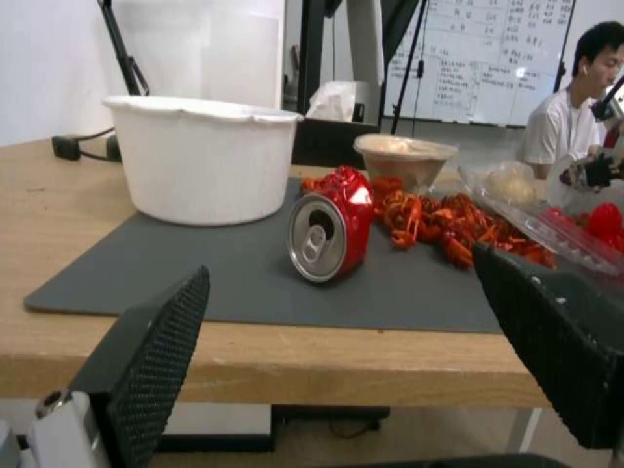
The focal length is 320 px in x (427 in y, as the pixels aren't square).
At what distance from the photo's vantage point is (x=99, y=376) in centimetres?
7.0

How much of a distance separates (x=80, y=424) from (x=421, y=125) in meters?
2.967

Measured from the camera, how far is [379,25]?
1.212m

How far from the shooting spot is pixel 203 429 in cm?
103.1

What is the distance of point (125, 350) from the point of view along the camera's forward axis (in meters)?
0.076

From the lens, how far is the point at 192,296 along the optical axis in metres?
0.104

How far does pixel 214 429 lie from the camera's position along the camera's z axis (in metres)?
1.035

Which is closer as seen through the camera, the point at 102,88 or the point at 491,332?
the point at 491,332

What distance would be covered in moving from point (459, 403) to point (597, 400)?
0.464 feet

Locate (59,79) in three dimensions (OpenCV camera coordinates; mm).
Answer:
(-570, -267, 706)

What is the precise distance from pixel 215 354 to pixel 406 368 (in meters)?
0.114

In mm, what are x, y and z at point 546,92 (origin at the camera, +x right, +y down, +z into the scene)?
(1963, -902, 2603)

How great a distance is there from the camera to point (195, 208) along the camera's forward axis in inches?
12.85

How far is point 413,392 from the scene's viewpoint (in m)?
0.192

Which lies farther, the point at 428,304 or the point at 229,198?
the point at 229,198

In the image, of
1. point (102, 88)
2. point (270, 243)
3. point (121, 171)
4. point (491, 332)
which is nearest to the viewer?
point (491, 332)

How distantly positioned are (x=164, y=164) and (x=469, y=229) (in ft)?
1.030

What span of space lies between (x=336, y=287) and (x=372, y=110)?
2495 millimetres

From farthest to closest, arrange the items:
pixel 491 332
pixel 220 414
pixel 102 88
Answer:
pixel 220 414 → pixel 102 88 → pixel 491 332

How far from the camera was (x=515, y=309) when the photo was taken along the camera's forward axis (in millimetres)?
94

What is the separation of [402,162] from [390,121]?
7.846 ft

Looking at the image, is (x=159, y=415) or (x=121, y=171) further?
(x=121, y=171)

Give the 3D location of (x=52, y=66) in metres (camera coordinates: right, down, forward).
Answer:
(-0.579, -0.285, 0.698)
